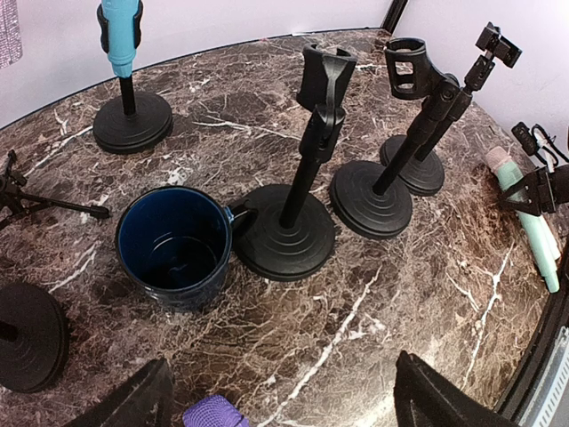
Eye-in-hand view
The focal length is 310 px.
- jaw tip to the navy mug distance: 20.6 cm
